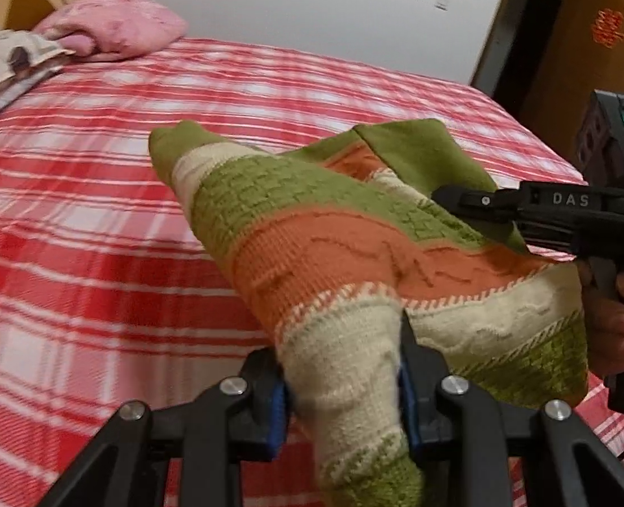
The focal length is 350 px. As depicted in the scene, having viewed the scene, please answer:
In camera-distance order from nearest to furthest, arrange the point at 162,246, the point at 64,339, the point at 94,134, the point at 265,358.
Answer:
the point at 265,358
the point at 64,339
the point at 162,246
the point at 94,134

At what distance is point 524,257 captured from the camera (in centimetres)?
15.5

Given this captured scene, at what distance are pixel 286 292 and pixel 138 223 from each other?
27.4 centimetres

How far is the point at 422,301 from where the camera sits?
12.6 centimetres

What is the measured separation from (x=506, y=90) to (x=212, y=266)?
443.8cm

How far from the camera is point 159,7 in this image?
0.970 metres

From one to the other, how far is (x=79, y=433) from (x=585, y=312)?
31.9cm

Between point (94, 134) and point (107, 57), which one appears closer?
point (94, 134)

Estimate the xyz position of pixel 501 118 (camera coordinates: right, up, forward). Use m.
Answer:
(0.665, 0.475, 1.019)

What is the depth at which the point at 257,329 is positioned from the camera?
0.843ft

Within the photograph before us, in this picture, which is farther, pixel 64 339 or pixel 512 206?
pixel 64 339

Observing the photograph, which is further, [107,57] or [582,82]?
[582,82]

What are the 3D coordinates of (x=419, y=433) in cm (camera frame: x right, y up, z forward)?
(2.3, -4.2, 6.9)

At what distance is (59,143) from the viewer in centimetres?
38.8

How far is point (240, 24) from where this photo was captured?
5.419 ft

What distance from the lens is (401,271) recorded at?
0.128 m

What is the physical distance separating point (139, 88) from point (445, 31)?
2133 millimetres

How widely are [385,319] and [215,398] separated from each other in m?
0.051

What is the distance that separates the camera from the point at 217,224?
0.434 ft

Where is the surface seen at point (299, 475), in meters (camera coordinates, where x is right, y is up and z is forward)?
(-0.011, -0.136, 0.180)

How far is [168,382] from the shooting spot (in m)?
0.207

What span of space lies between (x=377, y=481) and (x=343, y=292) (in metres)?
0.053

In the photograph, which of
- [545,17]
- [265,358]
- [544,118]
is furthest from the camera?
[545,17]
